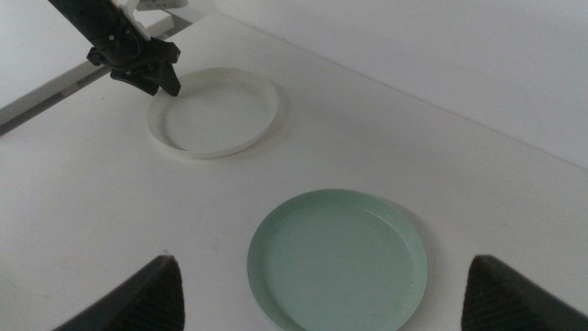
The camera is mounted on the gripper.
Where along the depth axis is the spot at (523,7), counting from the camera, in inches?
About 19.7 inches from the camera.
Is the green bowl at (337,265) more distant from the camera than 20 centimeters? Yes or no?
Yes
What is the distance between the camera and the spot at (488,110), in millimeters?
Somewhere near 617 millimeters.
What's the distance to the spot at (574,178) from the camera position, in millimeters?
About 567 millimeters.
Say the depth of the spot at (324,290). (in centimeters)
The spot at (324,290) sits about 48.1 centimeters away.
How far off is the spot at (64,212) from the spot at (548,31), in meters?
Just about 0.593 meters.
